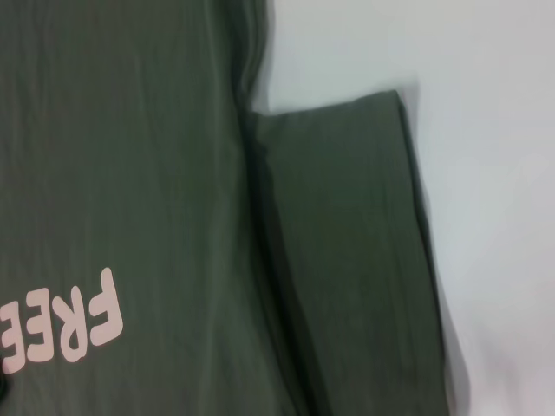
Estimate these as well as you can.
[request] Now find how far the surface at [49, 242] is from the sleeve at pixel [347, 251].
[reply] about 25.2 centimetres
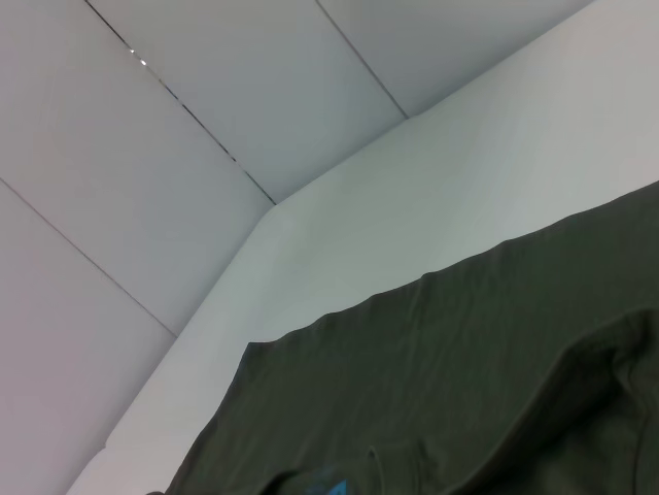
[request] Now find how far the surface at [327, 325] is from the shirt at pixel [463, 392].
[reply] about 25.6 centimetres
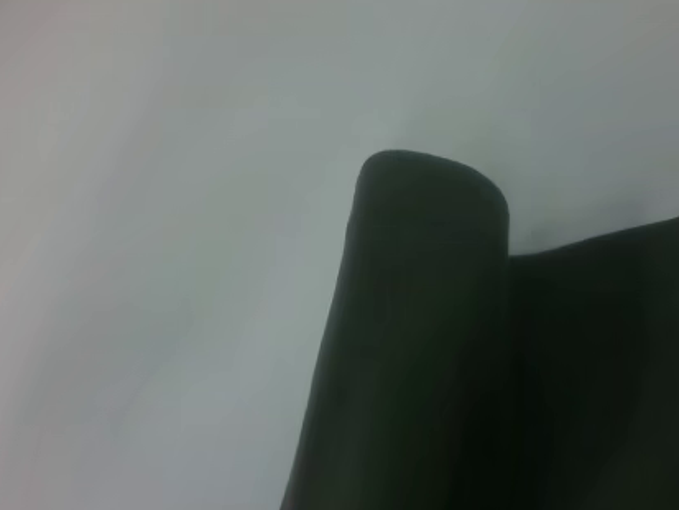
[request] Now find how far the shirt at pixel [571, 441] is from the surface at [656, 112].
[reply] about 9.9 centimetres
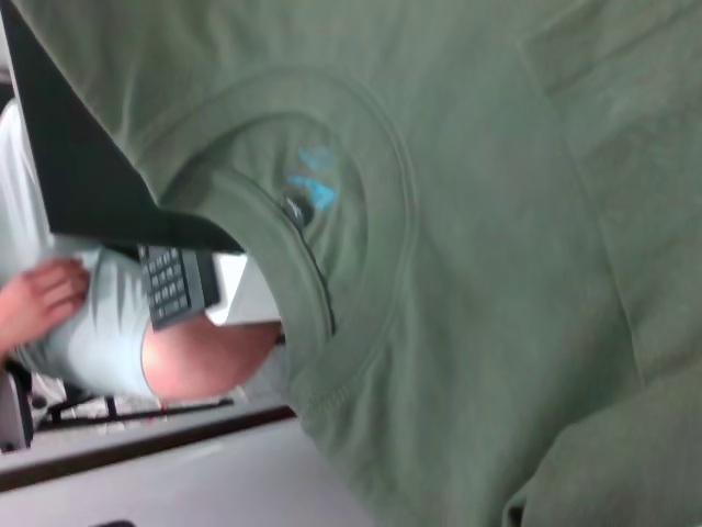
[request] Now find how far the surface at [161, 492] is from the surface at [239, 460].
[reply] about 6.5 centimetres
